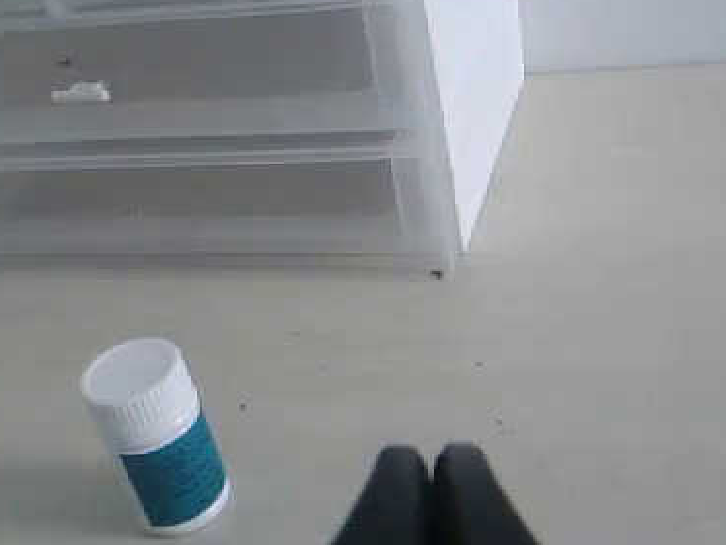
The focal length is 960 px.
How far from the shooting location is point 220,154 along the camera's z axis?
1.618 feet

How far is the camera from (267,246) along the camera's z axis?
0.531 meters

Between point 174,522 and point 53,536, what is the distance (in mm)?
53

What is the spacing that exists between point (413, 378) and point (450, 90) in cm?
14.7

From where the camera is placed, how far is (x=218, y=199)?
0.520 metres

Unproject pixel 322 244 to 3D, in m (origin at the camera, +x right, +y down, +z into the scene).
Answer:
(-0.022, -0.015, 0.519)

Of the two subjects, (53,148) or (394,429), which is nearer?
(394,429)

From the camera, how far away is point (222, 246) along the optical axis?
53.8 cm

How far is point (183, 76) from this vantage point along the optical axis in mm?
479

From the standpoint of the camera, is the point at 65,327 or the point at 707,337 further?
the point at 65,327

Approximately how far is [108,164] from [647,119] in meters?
0.323

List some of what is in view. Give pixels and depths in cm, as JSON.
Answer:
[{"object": "bottle", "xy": [154, 438], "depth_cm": 35.2}]

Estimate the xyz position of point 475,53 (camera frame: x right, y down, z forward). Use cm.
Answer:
(6.2, -12.1, 52.6)

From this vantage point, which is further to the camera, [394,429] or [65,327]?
[65,327]

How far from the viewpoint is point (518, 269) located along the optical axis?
48.1cm

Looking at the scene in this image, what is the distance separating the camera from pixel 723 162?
53.1 centimetres

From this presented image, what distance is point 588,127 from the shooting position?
1.965ft

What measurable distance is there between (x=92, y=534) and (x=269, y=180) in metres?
0.199
